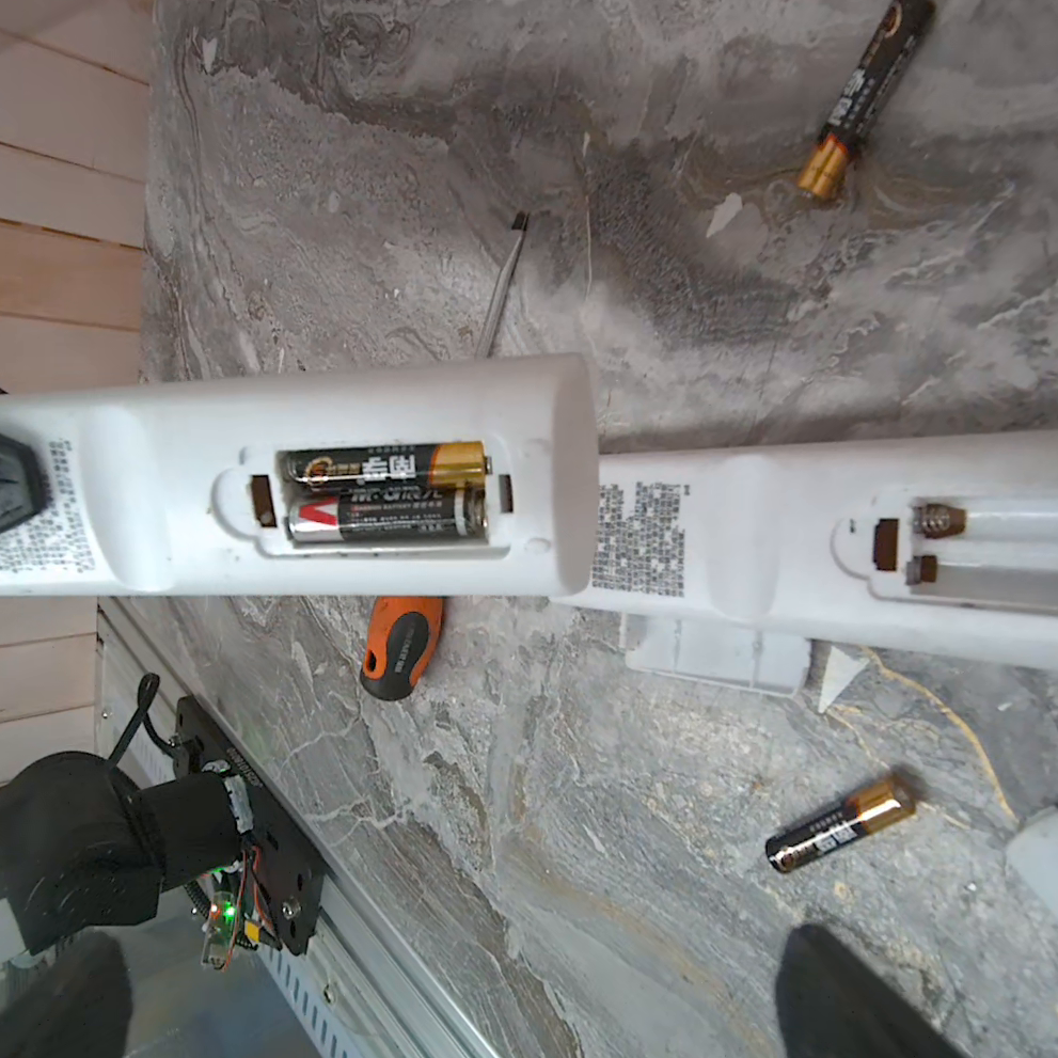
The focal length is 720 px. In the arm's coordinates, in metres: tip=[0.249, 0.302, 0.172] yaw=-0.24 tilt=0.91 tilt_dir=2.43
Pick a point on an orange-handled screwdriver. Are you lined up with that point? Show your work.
Orange-handled screwdriver: at (406, 619)
Where the gripper would land, going straight down: (865, 716)
Error right in the picture ~ -0.171 m
Error up in the picture ~ 0.006 m
Picture right, in the arm's axes = (cos(yaw), sin(yaw)) = (cos(-0.24), sin(-0.24)) = (0.971, -0.238)
Picture up, in the arm's axes = (-sin(yaw), cos(yaw)) = (0.238, 0.971)
Move = error right * picture right + error up * picture up = -0.171 * (0.971, -0.238) + 0.006 * (0.238, 0.971) = (-0.165, 0.047) m
New position = tip + move = (0.249, 0.302) + (-0.165, 0.047) = (0.084, 0.349) m
Distance to move = sqrt((-0.165)**2 + 0.047**2) = 0.172 m
Lined up (within 0.02 m)? 0.172 >= 0.02, so no
